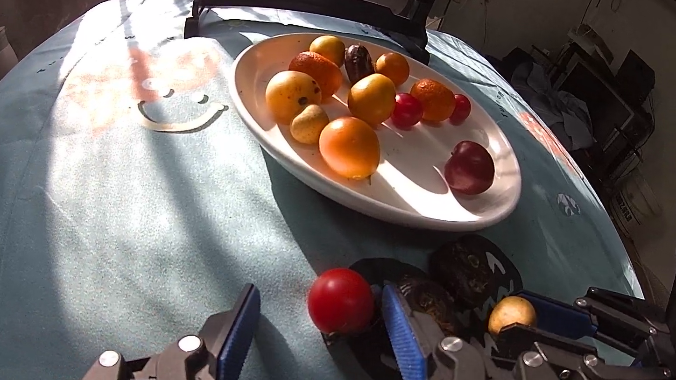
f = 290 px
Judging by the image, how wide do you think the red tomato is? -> approximately 3.0 cm
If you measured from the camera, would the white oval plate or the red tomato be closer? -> the red tomato
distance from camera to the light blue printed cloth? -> approximately 12.7 cm
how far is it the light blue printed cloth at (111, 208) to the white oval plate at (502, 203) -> approximately 25.1 cm
